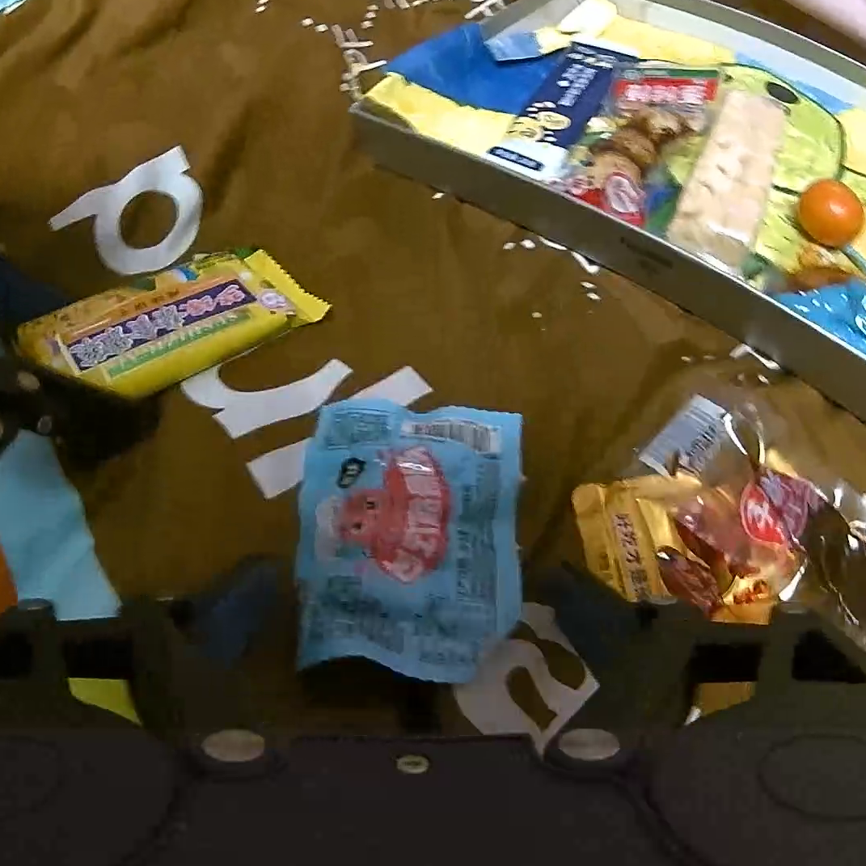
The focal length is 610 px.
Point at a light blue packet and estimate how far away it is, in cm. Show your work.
Position in the image: (407, 501)
Opposite edges: (300, 536), (516, 546)
Size in pixels = √((516 - 300)² + (546 - 536)²) = 216 px
Real size ≈ 5.3 cm
Depth = focal length · real size / size in pixels = 610 · 5.3 / 216 = 15.0 cm
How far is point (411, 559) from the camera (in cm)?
13.9
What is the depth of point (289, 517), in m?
0.169
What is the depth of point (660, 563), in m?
0.170
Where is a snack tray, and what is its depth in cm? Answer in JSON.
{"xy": [762, 333], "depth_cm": 19.9}
